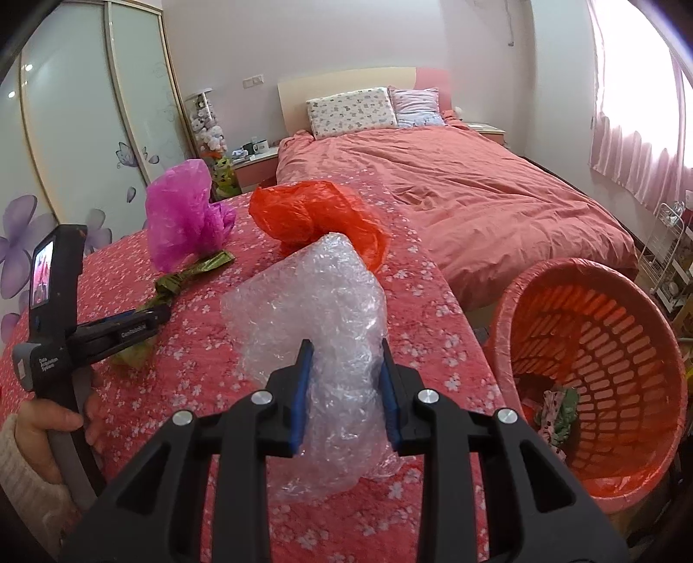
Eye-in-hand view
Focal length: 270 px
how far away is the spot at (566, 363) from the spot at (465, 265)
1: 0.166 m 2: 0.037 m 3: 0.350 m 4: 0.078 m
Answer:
3: 0.350 m
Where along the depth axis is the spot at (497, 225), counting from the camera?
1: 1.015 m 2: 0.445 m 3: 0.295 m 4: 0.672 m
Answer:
4: 0.672 m
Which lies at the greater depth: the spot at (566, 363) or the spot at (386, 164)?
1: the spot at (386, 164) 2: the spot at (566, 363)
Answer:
1: the spot at (386, 164)
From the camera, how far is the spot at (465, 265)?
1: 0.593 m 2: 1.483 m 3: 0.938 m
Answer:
1: 0.593 m
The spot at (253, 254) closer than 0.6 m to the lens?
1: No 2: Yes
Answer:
2: Yes
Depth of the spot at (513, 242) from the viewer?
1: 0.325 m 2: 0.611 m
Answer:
2: 0.611 m
